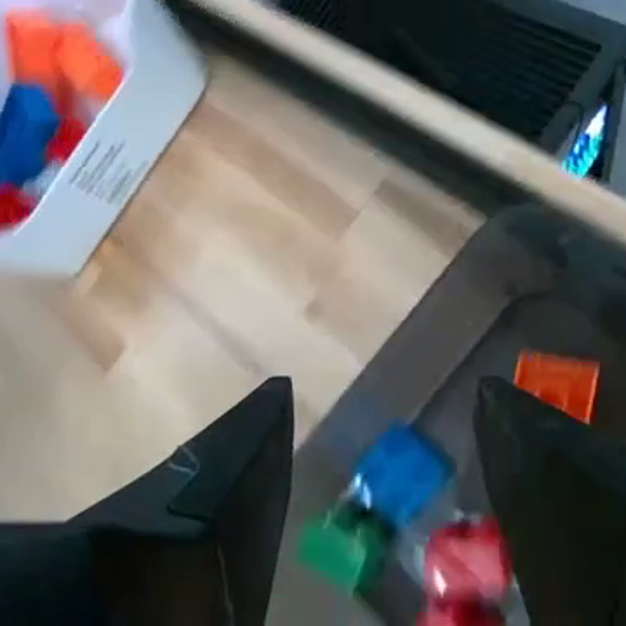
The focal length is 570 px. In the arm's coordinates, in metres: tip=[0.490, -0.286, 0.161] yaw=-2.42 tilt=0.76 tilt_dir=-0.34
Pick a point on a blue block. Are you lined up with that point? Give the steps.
Blue block: pixel (402, 472)
Spot straight below the gripper: (523, 447)
Gap right in the picture ≈ -0.049 m
Gap up in the picture ≈ -0.010 m
Picture right, in the arm's axes = (cos(yaw), sin(yaw)) = (cos(-2.42), sin(-2.42)) = (-0.751, -0.661)
Picture up, in the arm's axes = (-sin(yaw), cos(yaw)) = (0.661, -0.751)
Move = gap right * picture right + gap up * picture up = -0.049 * (-0.751, -0.661) + (-0.010) * (0.661, -0.751) = (0.030, 0.040) m
Goal = tip + move = (0.490, -0.286) + (0.030, 0.040) = (0.520, -0.246) m
Distance to move = sqrt(0.030^2 + 0.040^2) = 0.050 m
Lined up (within 0.02 m)? 0.050 >= 0.02, so no
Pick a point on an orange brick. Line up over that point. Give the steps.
Orange brick: pixel (557, 379)
Spot straight below the gripper: (523, 447)
Gap right in the picture ≈ 0.019 m
Gap up in the picture ≈ 0.026 m
Picture right, in the arm's axes = (cos(yaw), sin(yaw)) = (cos(-2.42), sin(-2.42)) = (-0.751, -0.661)
Picture up, in the arm's axes = (-sin(yaw), cos(yaw)) = (0.661, -0.751)
Move = gap right * picture right + gap up * picture up = 0.019 * (-0.751, -0.661) + 0.026 * (0.661, -0.751) = (0.003, -0.032) m
Goal = tip + move = (0.490, -0.286) + (0.003, -0.032) = (0.493, -0.318) m
Distance to move = sqrt(0.003^2 + (-0.032)^2) = 0.032 m
Lined up already (within 0.02 m)? 0.032 >= 0.02, so no
